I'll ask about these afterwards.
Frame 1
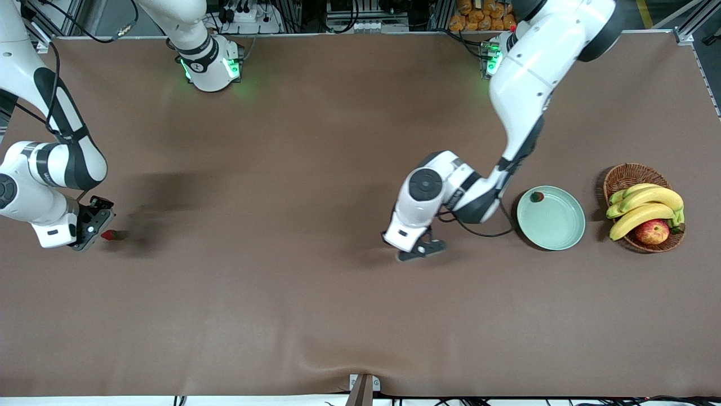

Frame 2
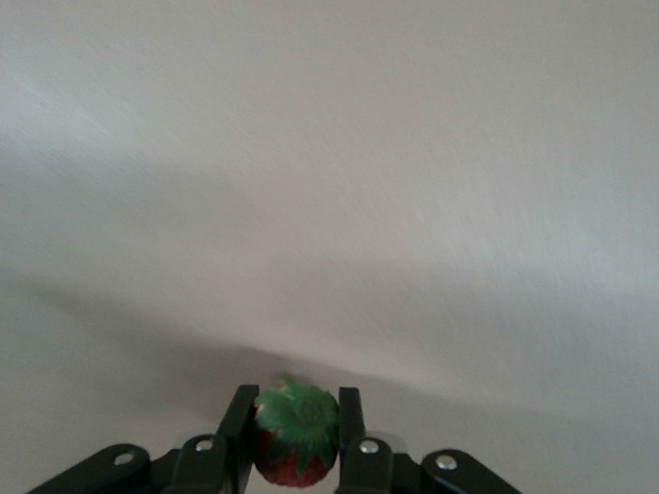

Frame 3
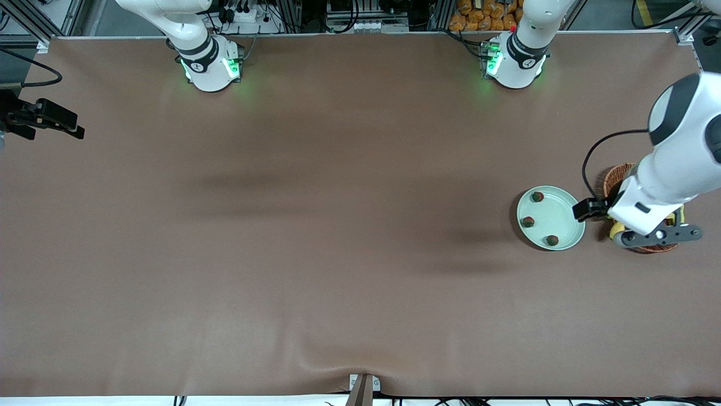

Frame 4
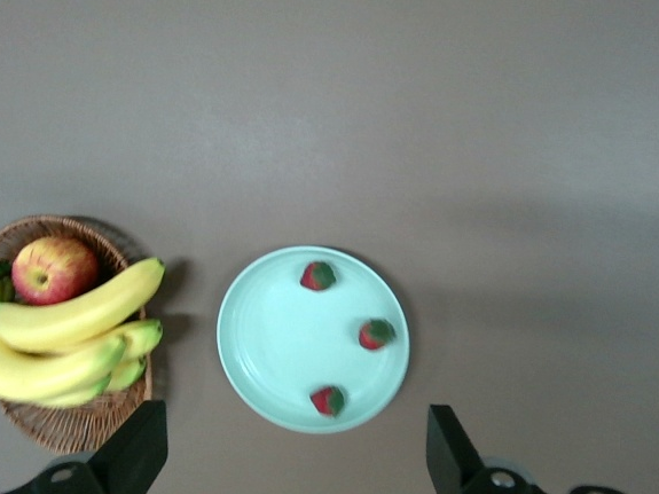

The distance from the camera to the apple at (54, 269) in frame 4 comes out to 42.6 cm.
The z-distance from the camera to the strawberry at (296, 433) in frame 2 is 13.3 cm.
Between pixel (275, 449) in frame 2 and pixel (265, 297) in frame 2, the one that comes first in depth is pixel (275, 449) in frame 2.
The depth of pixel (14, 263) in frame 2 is 17.1 cm.
